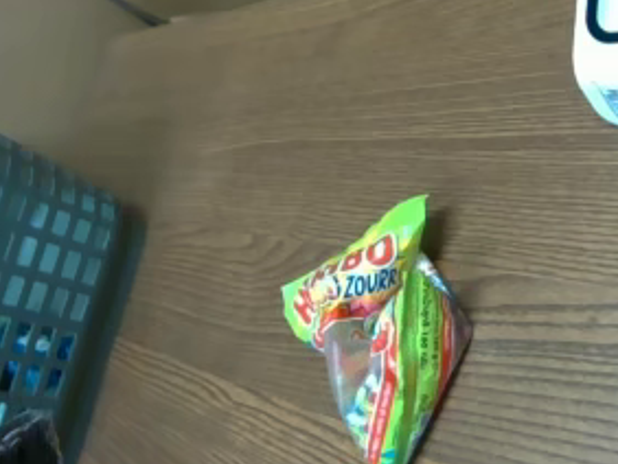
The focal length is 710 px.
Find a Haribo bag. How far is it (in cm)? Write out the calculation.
Position in the image: (375, 314)
Endpoints: (331, 384), (459, 313)
Size in the image = sqrt((459 - 331)**2 + (384 - 313)**2) = 146 px
Actual size ~ 9.1 cm
Depth = focal length * actual size / size in the image = 710 * 9.1 / 146 = 44.3 cm
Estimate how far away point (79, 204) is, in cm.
68.4
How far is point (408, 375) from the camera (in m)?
0.41
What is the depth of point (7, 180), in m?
0.63
